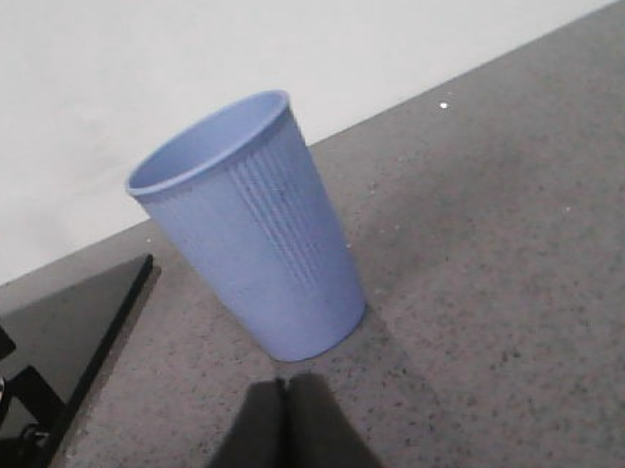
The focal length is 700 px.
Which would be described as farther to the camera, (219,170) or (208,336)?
(208,336)

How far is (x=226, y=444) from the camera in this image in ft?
0.29

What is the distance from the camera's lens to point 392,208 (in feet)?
1.38

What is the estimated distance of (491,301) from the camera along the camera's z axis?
298mm

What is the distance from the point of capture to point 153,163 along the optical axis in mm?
329

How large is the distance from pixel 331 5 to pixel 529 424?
1.316ft

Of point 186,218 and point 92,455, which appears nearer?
point 186,218

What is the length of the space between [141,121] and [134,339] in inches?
9.31

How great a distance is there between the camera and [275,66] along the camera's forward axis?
575 millimetres

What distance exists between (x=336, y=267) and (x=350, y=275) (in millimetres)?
14

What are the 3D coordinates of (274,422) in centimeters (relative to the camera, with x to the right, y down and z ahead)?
(-0.5, 2.6, 9.5)

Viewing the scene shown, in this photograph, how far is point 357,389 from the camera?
0.950 ft

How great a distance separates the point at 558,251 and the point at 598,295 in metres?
0.04

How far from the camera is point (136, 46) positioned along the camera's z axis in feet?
1.89

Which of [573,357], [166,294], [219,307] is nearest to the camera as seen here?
[573,357]

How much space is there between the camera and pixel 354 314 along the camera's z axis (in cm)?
32.7

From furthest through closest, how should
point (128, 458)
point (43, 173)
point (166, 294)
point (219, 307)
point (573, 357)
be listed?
point (43, 173) → point (166, 294) → point (219, 307) → point (128, 458) → point (573, 357)

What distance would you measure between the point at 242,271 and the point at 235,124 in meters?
0.08

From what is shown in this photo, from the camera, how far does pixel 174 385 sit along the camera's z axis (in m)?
0.36

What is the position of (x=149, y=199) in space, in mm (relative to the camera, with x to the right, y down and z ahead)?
(-66, -14, 283)

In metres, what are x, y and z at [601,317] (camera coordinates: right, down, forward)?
(0.104, 0.030, 0.261)

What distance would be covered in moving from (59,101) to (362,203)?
12.08 inches

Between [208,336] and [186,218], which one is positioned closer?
[186,218]
